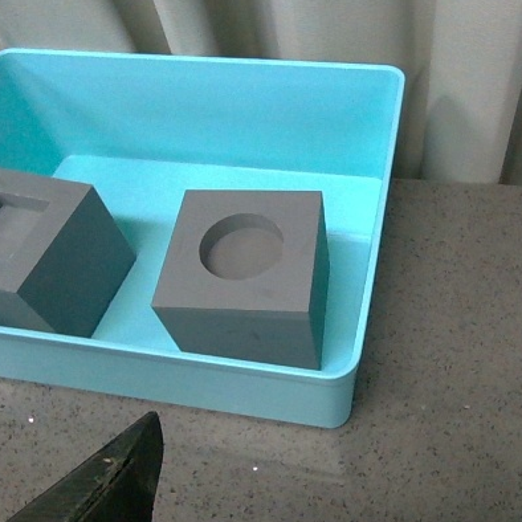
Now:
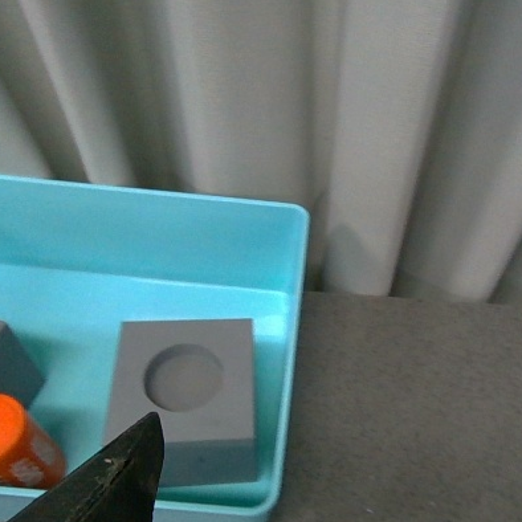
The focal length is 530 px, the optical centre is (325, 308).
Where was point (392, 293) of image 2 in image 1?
[503, 181]
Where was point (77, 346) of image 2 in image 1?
[165, 228]
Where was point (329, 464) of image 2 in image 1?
[422, 356]
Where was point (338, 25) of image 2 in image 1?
out of view
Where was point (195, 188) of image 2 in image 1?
[280, 57]
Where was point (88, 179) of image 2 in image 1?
[170, 53]
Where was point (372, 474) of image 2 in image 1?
[471, 369]
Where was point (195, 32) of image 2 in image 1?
out of view
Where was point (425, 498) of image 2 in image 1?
out of view
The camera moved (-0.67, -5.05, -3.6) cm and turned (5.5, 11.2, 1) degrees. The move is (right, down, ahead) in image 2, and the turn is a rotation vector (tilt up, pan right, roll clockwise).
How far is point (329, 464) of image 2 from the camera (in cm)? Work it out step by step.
In image 1: (422, 356)
Lens distortion: small
Corrected for the turn = (422, 356) rotated by (-5.5, -11.2, -1) degrees = (319, 406)
Disparity in y = 406 - 464 = -58 px
Pixels from centre = 406 - 308 = 98 px
Depth = (focal length × move down - pixels from centre × move ahead) / disparity = (530 × (-5.05) - 98 × (-3.6)) / (-58) = (-2676.5 - (-352.8)) / (-58) = -2323.7 / (-58) = 40.1 cm
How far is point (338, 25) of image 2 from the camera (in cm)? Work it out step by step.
In image 1: out of view, so can't triangulate
Estimated depth ≈ 34.5 cm
